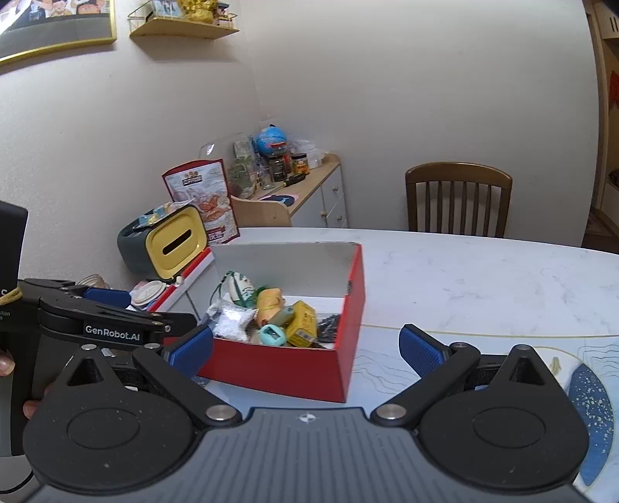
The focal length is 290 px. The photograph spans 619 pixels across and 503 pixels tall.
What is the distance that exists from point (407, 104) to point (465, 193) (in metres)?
0.431

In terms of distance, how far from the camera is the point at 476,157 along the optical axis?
1011 mm

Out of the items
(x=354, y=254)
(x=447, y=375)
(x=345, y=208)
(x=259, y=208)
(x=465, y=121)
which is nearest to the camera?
(x=447, y=375)

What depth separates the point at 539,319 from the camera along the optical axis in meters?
0.347

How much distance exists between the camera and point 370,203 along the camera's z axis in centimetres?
130.5

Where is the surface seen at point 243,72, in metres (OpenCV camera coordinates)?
(-0.279, -0.821, 1.064)

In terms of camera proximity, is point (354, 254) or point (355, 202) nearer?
point (354, 254)

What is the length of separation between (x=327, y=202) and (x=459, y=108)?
2.230 feet

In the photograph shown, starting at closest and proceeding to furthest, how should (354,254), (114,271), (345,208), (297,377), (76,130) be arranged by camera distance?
1. (297,377)
2. (354,254)
3. (76,130)
4. (114,271)
5. (345,208)

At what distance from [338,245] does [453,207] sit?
871 millimetres

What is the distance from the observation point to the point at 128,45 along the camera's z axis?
53.8 cm

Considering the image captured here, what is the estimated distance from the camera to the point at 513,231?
3.588 feet

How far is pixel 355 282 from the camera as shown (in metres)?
0.384

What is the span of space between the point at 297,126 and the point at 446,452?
1.342 meters

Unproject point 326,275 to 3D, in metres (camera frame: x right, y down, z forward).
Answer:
(0.033, 0.027, 0.476)

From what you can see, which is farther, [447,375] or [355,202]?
[355,202]

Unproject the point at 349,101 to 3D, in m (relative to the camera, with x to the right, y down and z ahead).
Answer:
(0.183, -0.663, 1.084)

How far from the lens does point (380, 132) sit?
1113mm

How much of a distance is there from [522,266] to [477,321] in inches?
7.94

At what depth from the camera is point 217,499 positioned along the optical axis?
0.032 meters

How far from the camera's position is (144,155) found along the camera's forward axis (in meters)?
0.691

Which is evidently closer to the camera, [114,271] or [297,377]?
[297,377]

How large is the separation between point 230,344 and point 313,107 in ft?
3.745
